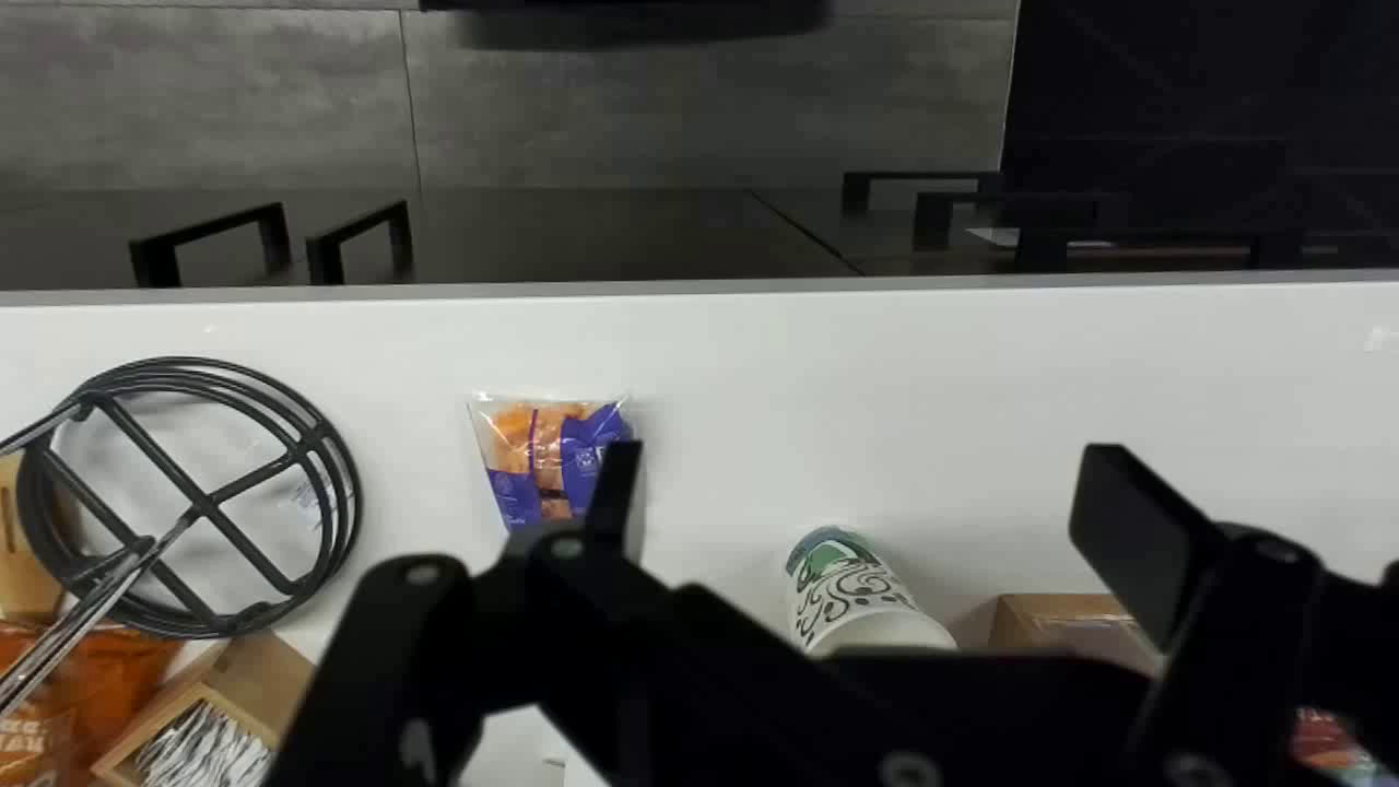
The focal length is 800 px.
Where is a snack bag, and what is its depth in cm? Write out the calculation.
Position in the image: (552, 454)
Endpoints: (483, 468), (634, 433)
Size in pixels = sqrt((634 - 483)**2 + (468 - 433)**2) = 155 px
True size ~ 8.7 cm
Depth = focal length * true size / size in pixels = 800 * 8.7 / 155 = 44.9 cm
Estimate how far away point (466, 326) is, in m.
0.441
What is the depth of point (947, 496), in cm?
50.6
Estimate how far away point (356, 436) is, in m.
0.458
